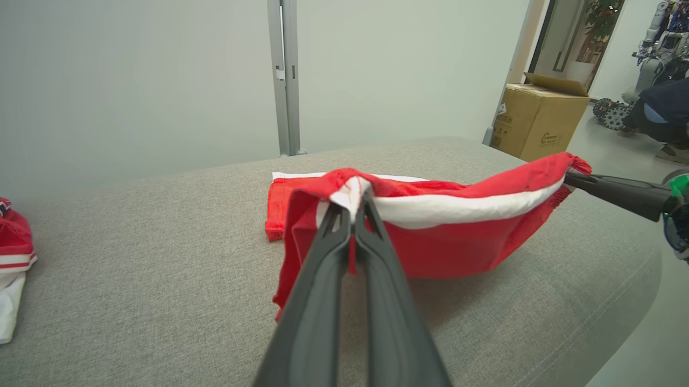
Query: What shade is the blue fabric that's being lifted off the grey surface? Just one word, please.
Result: Red
Query: Estimate depth: the cardboard box seen at 541,121.
Result: around 114.4 cm
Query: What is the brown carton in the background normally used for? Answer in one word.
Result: Storage
Query: Tell me how far into the scene the spot at 195,359 sits, measured from the camera.
Result: around 19.5 cm
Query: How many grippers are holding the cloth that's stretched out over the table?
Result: Two grippers are holding it.
Query: how far away is the spot at 353,159 from the camera in this shot
Result: around 51.9 cm
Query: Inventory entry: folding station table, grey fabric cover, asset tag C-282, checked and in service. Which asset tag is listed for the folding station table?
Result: Asset tag C-282
Query: Distance of the spot at 353,159 relative to the cardboard box seen at 541,121?
Result: around 110.1 cm
